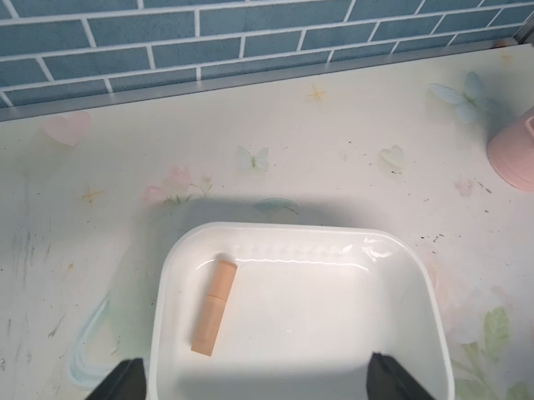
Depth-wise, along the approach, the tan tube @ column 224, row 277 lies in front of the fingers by 0.175 m.
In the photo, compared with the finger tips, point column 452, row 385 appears lower.
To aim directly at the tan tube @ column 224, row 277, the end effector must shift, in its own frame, down.
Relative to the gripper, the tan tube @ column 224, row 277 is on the left.
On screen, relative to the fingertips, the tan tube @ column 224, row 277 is higher.
